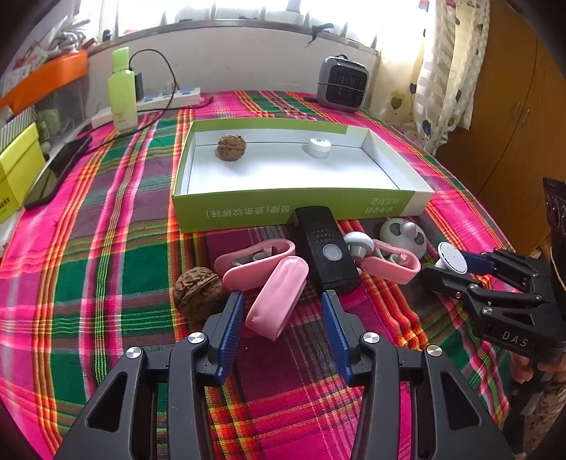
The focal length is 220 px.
the pink case at (276, 297) range from camera	110 millimetres
lens-to-green box at (293, 210) distance	159 millimetres
distance to pixel (443, 188) minus distance to pixel (229, 392)	187 millimetres
camera proximity pixel (390, 246) vs pixel (145, 277)	Pixel (145, 277)
which nearer pixel (217, 358) or pixel (328, 200)	Pixel (217, 358)
Distance (the pink case at (276, 297), the green box at (293, 210))	72 millimetres
